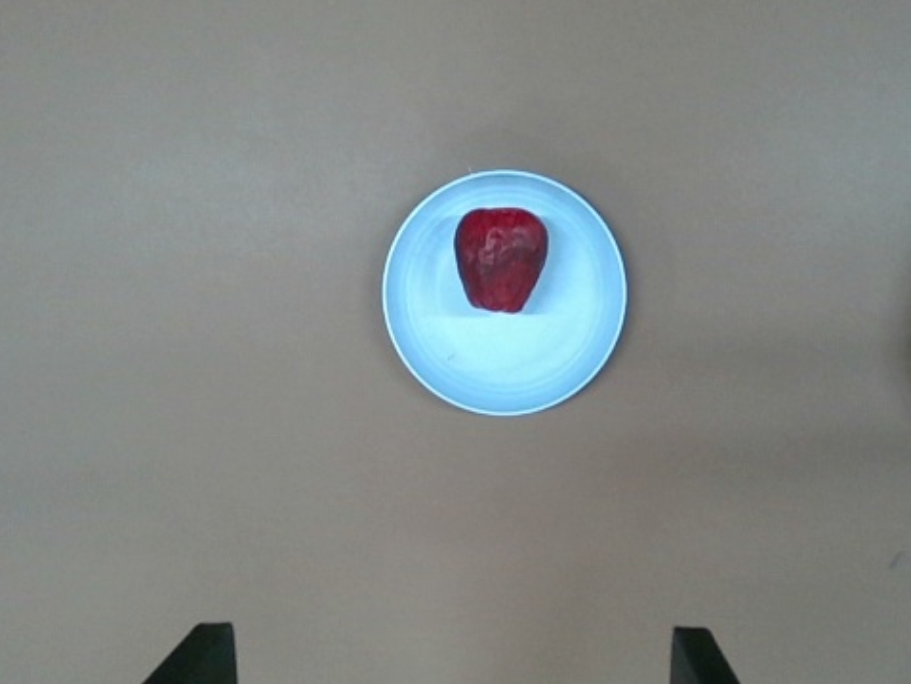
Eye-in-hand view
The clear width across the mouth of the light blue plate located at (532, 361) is 18.4 centimeters.
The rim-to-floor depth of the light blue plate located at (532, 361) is 1.5 centimeters.
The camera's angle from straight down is 9 degrees.
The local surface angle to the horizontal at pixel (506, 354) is 2 degrees.
